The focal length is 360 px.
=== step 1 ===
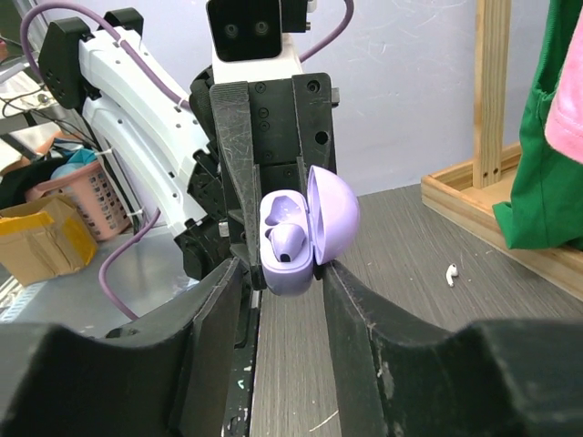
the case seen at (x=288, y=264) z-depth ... 13.4 cm
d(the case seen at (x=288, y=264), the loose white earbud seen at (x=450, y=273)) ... 41.0 cm
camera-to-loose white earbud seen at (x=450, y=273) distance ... 47.7 cm
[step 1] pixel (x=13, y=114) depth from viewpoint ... 68.1 cm
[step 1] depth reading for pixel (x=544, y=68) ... 31.4 cm
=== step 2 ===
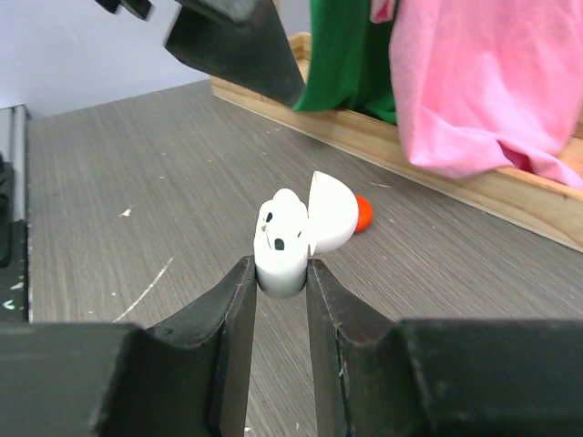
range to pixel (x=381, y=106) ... 50.8 cm
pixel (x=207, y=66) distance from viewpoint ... 17.5 cm
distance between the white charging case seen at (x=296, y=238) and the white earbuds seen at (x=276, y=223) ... 1.0 cm
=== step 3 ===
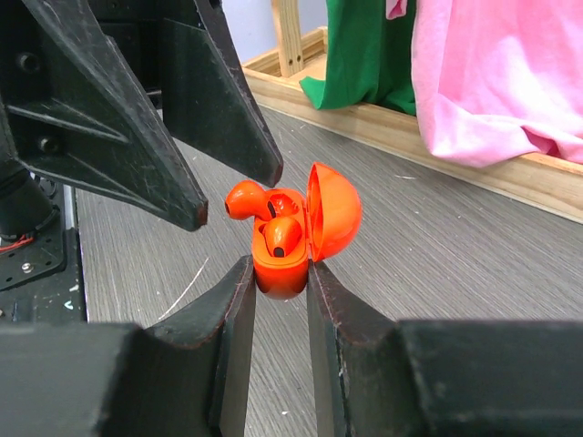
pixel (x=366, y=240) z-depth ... 36.2 cm
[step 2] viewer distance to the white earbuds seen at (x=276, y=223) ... 13.4 cm
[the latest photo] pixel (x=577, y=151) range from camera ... 33.7 cm
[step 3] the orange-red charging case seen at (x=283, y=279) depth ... 12.4 cm
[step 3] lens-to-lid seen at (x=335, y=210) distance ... 11.9 cm
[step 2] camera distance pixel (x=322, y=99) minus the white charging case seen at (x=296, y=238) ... 30.2 cm
